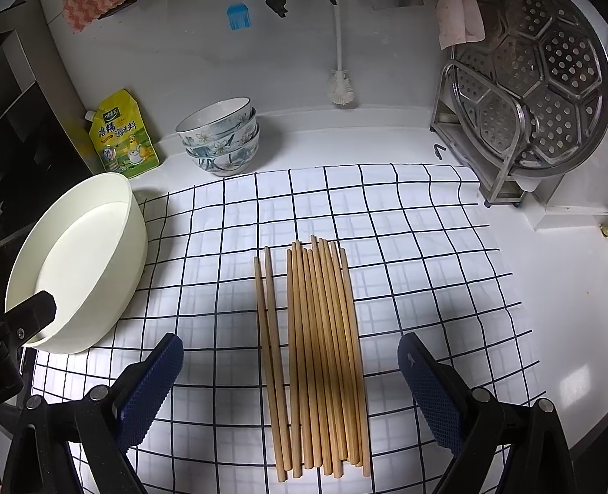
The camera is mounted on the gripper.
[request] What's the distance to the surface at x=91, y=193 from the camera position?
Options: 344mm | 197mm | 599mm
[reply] 344mm
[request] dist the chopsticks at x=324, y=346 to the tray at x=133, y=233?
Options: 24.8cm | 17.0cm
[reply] 24.8cm
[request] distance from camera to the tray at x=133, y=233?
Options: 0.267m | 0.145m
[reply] 0.267m
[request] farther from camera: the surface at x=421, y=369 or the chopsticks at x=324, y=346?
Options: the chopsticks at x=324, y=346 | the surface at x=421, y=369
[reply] the chopsticks at x=324, y=346
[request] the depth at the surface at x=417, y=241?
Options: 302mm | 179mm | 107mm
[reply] 302mm
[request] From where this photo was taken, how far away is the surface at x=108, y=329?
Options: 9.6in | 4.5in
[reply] 9.6in
